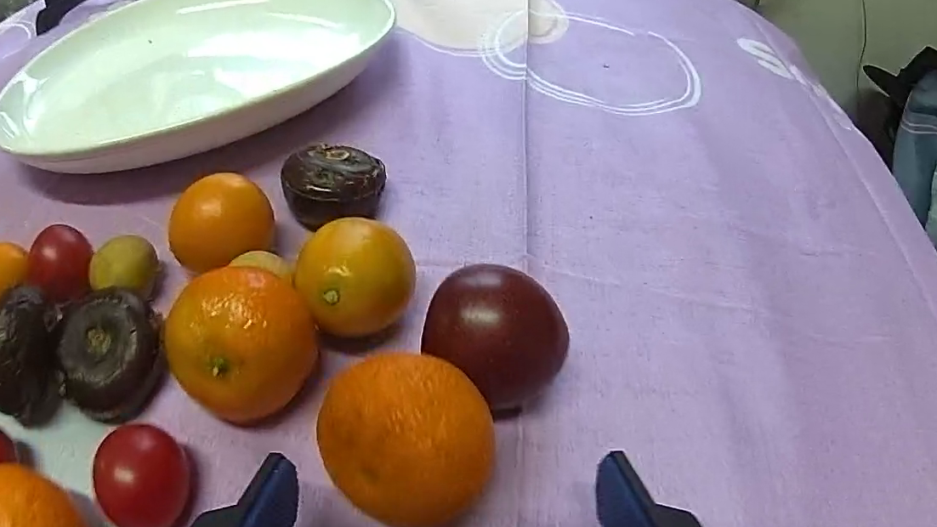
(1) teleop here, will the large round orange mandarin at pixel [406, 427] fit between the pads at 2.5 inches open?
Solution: Yes
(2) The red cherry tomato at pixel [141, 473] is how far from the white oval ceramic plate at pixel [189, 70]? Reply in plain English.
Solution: Straight-line distance, the white oval ceramic plate at pixel [189, 70] to the red cherry tomato at pixel [141, 473]: 10.6 inches.
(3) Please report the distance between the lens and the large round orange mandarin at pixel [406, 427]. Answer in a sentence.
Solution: Relative to the camera, the large round orange mandarin at pixel [406, 427] sits at a depth of 4.4 inches.
